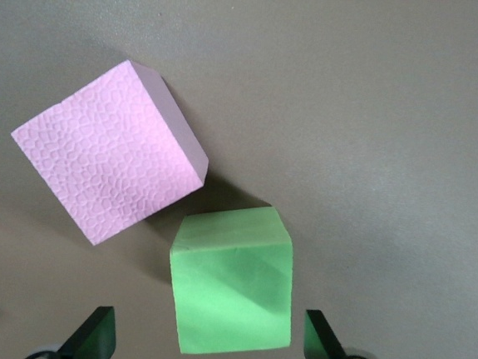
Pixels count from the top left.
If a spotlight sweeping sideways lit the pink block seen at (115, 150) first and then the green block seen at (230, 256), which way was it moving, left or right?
right
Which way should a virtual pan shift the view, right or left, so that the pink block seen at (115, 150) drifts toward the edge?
right
